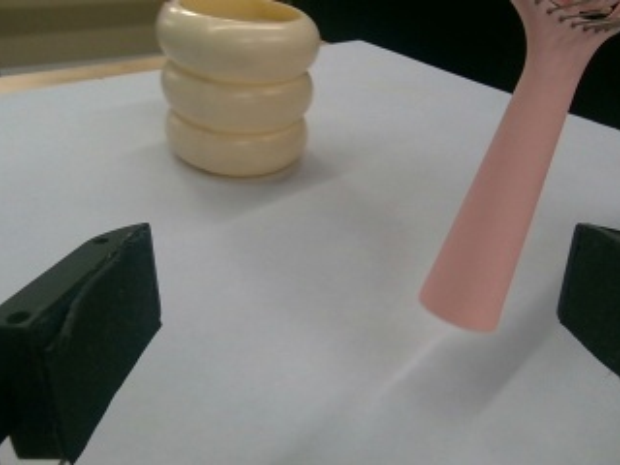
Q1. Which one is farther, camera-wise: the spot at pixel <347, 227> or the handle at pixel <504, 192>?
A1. The spot at pixel <347, 227> is more distant.

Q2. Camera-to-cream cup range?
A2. I'd estimate 257 millimetres.

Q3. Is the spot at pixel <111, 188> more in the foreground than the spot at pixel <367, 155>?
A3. Yes

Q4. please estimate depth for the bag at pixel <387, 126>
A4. I can't see the bag here.

